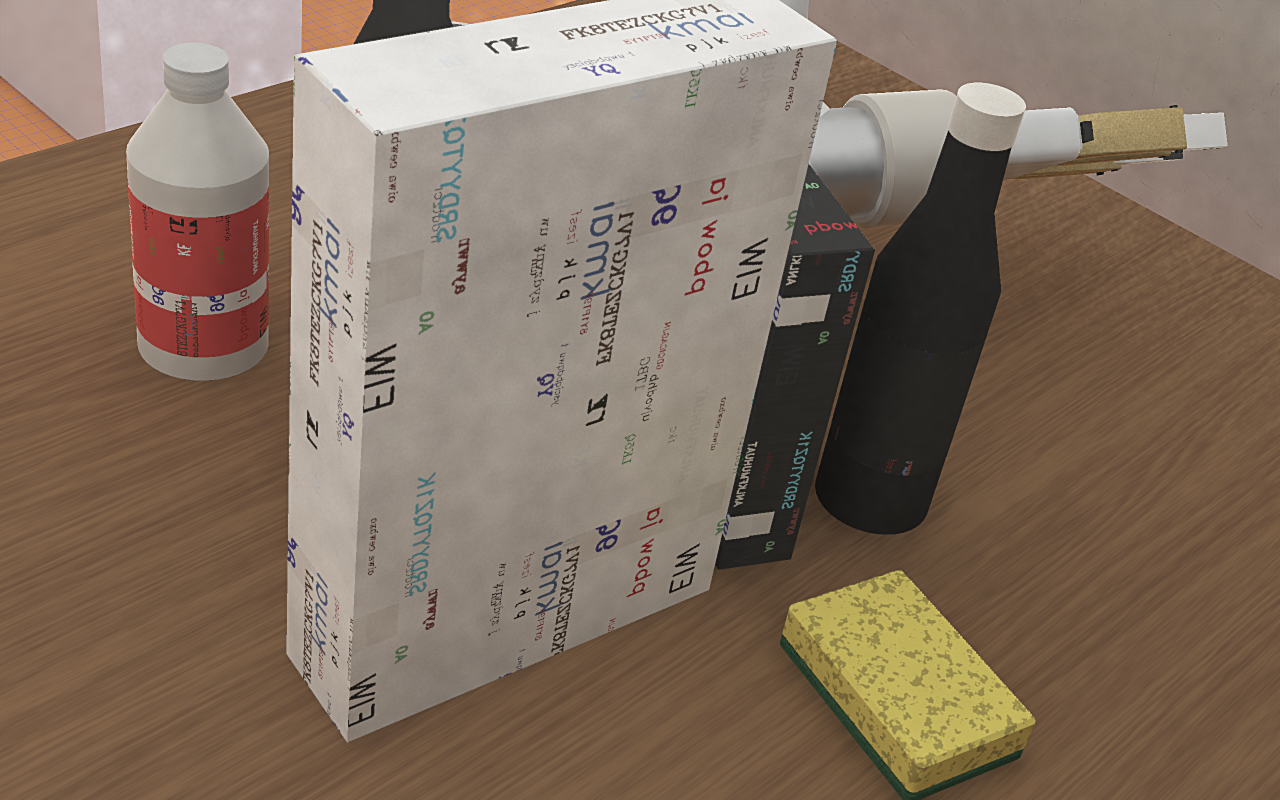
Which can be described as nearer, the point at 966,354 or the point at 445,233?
the point at 445,233

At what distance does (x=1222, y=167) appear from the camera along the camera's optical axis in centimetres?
117.2

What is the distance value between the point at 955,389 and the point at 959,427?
135mm

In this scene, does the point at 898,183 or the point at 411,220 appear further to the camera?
the point at 898,183

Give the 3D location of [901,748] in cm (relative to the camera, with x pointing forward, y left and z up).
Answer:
(69.1, -11.0, -14.6)

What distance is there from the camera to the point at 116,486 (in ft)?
2.56

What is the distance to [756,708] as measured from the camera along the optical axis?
729 millimetres

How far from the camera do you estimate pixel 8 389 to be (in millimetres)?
825

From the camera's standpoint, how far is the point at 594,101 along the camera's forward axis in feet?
1.81

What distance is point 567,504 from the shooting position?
0.68 meters

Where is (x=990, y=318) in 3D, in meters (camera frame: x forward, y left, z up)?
(0.766, -0.163, 0.038)

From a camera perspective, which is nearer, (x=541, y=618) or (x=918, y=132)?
(x=541, y=618)

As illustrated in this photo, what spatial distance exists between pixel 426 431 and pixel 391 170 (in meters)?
0.12

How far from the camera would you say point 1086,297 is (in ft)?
3.41

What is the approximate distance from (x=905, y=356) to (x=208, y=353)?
35.3 centimetres

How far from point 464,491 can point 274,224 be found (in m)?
0.40

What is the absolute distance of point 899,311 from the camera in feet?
2.48

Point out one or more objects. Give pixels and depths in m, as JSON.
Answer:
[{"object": "sponge", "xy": [906, 684], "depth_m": 0.717}]
